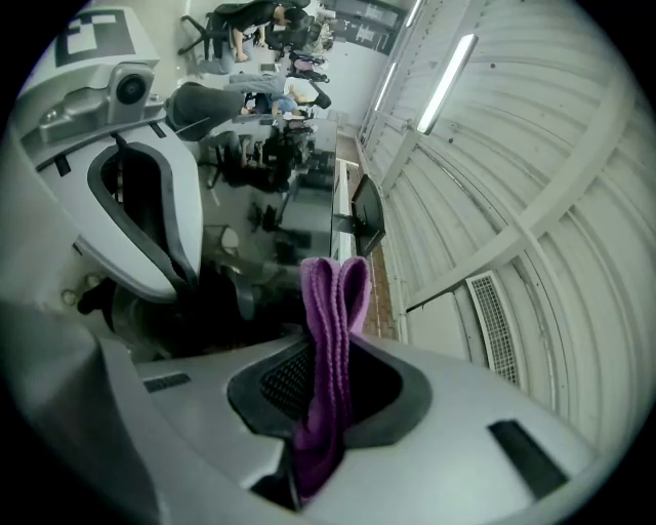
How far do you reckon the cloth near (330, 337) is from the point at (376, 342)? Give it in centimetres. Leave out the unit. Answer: 2.8
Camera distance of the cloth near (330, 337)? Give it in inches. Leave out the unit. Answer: 3.4
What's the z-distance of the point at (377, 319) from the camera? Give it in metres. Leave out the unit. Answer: 1.248
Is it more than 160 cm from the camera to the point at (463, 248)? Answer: No.
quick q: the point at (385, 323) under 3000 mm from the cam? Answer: Yes.
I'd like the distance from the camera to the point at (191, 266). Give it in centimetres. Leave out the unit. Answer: 5.8
